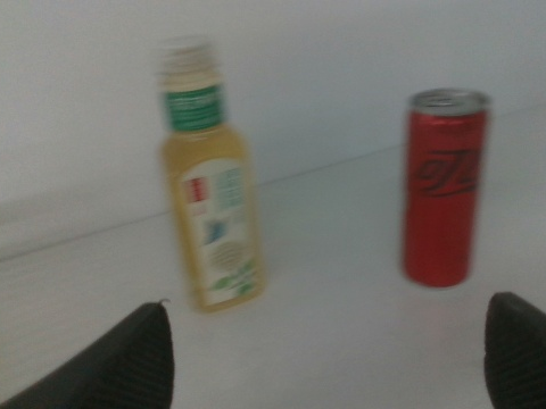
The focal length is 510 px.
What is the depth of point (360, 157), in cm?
66.9
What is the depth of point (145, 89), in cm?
51.8
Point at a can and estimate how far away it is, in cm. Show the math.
Location: (443, 186)
Endpoints: (429, 285), (451, 89)
Span in the image = sqrt((451 - 429)^2 + (285 - 89)^2) = 197 px
True span ≈ 15.4 cm
Depth = focal length * true span / span in the image = 510 * 15.4 / 197 = 39.9 cm
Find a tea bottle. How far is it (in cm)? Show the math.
Location: (211, 194)
Endpoints: (169, 184), (249, 167)
Span in the image = sqrt((249 - 169)^2 + (184 - 167)^2) = 82 px
True span ≈ 5.8 cm
Depth = focal length * true span / span in the image = 510 * 5.8 / 82 = 36.1 cm
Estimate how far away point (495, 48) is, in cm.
69.2
